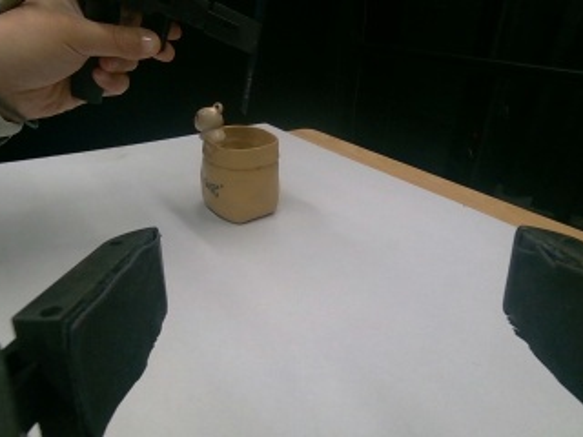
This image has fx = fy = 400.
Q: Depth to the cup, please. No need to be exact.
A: approx. 36 cm
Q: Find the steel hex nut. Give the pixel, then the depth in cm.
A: no steel hex nut in this image
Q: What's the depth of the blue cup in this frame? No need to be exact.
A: not in the image
